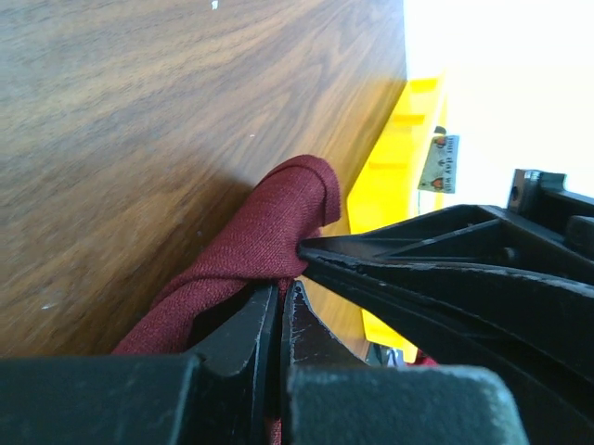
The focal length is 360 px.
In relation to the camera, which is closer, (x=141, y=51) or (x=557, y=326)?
(x=557, y=326)

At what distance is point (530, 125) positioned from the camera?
598mm

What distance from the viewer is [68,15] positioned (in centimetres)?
10.2

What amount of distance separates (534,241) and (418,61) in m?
0.561

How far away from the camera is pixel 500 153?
0.648 meters

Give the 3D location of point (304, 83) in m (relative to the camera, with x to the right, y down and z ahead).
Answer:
(0.001, -0.095, 0.242)

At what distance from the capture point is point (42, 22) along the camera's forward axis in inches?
3.78

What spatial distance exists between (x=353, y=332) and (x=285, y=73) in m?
0.292

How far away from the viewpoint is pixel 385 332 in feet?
1.402

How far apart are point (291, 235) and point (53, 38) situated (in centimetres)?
9.4

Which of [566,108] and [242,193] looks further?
[566,108]

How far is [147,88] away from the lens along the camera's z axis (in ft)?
0.421

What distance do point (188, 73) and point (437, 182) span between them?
1.106 ft

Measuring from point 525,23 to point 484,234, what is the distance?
53.7cm

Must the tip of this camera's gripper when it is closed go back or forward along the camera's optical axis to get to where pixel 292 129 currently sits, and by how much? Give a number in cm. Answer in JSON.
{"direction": "forward", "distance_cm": 8.4}

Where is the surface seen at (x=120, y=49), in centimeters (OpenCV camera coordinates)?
(-6.0, -5.8, 11.7)

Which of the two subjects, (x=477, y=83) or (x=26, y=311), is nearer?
(x=26, y=311)

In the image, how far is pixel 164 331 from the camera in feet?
0.340

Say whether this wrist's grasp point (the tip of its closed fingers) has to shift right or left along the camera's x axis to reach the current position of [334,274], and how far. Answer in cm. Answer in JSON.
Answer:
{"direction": "right", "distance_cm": 2.1}

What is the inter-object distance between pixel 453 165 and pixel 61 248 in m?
0.386

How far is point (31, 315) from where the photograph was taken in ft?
0.328

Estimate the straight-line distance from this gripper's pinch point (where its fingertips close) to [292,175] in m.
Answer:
0.045

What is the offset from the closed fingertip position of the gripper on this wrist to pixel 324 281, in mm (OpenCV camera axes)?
(17, -2, -2)

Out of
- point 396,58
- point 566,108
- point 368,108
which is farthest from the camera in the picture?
point 566,108

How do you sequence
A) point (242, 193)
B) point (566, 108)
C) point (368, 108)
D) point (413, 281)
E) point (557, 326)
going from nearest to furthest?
point (557, 326), point (413, 281), point (242, 193), point (368, 108), point (566, 108)

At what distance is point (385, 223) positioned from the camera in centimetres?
32.6

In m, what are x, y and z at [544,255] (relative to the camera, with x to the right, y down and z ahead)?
(0.075, 0.009, 0.112)
